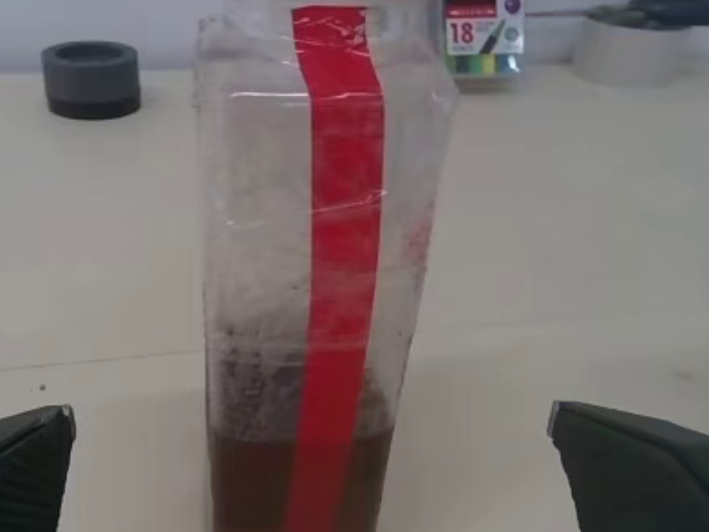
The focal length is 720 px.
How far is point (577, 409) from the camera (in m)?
0.097
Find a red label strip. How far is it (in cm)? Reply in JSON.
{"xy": [346, 95], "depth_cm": 11.6}
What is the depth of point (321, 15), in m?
0.130
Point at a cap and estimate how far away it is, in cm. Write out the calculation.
Pixel: (89, 76)
Opposite edges: (46, 80), (138, 80)
Size in pixels = 138 - 46 = 92 px
Actual size: about 6.0 cm
Distance from the camera = focal length * actual size / size in pixels = 720 * 6.0 / 92 = 47.0 cm
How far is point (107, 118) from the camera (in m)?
0.466
